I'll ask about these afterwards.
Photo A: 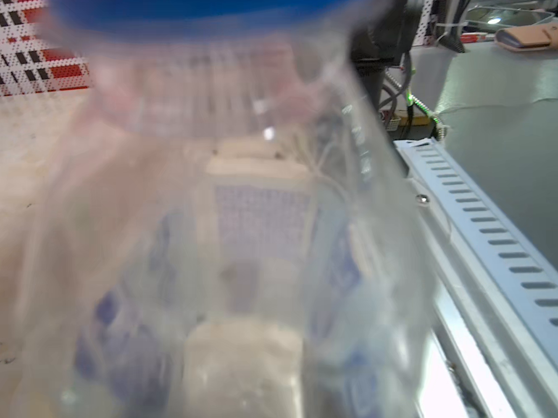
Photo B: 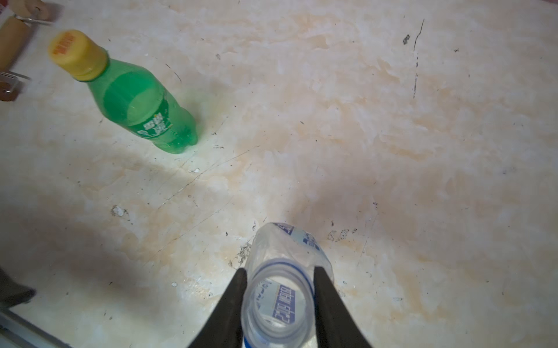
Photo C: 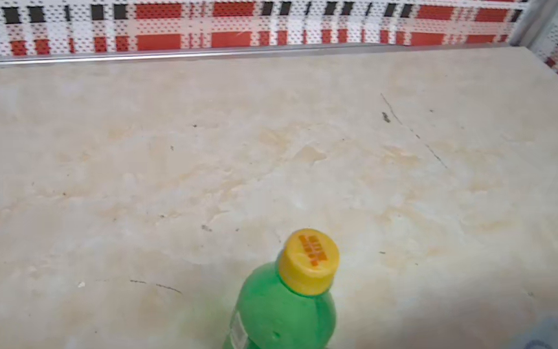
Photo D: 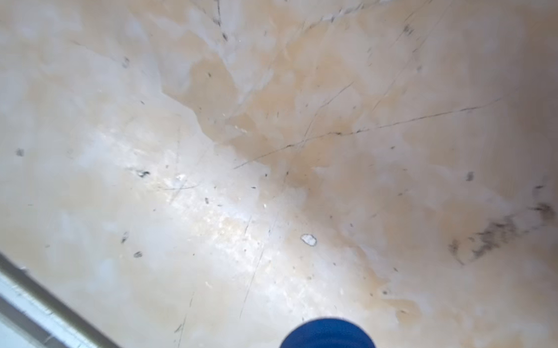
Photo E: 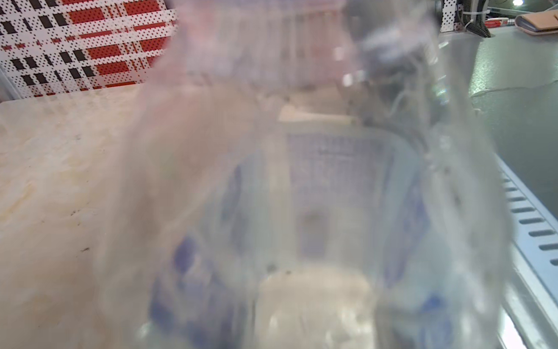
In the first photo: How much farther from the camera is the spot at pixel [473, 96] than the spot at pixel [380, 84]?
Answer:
Looks like 0.136 m.
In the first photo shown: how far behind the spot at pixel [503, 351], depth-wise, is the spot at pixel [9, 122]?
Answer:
About 0.261 m further away.
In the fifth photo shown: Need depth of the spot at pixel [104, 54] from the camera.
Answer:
Estimated at 0.642 m.
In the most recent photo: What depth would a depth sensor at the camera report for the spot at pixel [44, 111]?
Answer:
About 0.584 m from the camera.
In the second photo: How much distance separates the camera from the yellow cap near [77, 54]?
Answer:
Approximately 0.147 m.
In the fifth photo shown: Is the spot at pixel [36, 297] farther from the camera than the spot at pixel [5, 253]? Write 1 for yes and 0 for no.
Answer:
0
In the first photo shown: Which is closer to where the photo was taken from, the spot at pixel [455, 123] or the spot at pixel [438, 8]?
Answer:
the spot at pixel [455, 123]
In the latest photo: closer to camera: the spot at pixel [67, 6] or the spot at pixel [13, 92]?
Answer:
It looks like the spot at pixel [67, 6] is nearer.
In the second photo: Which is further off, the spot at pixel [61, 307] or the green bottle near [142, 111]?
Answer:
The spot at pixel [61, 307] is farther.
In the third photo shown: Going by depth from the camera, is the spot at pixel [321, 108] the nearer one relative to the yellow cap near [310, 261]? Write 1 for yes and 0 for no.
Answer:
0
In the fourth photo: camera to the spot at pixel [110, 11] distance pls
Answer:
0.168 m, roughly.
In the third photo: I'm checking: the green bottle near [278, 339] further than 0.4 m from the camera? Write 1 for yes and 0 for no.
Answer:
0
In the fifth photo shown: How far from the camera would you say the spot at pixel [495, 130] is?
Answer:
About 0.278 m.
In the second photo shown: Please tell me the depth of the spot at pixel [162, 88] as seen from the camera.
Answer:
I'd estimate 0.209 m.
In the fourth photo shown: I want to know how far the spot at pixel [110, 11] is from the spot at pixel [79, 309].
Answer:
Around 0.138 m, point to point.
